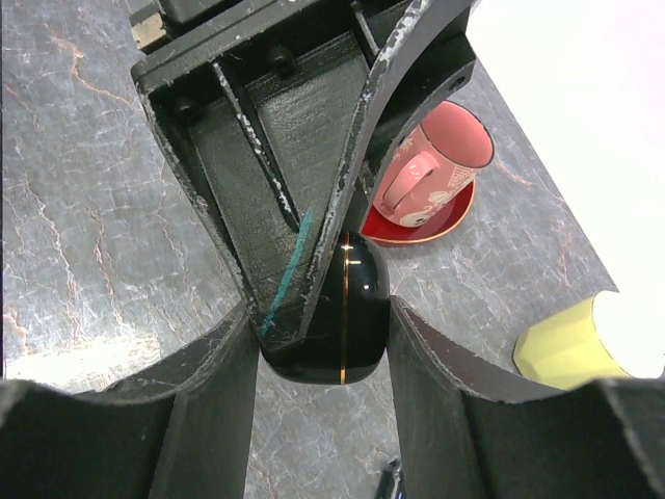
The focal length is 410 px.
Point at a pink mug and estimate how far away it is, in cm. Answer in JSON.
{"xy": [449, 148], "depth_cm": 37.5}
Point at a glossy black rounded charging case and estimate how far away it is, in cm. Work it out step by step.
Pixel: (340, 350)
Edge pixels: (304, 382), (385, 262)
Apparent size = √((385 - 304)² + (382 - 262)²) = 145 px
Physical size ≈ 4.8 cm
Distance from the camera = focal length × physical size / apparent size = 410 × 4.8 / 145 = 13.6 cm
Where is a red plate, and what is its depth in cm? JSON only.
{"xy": [377, 229], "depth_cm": 45.1}
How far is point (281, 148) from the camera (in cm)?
11.6
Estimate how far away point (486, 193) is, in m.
0.563
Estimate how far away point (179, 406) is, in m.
0.063
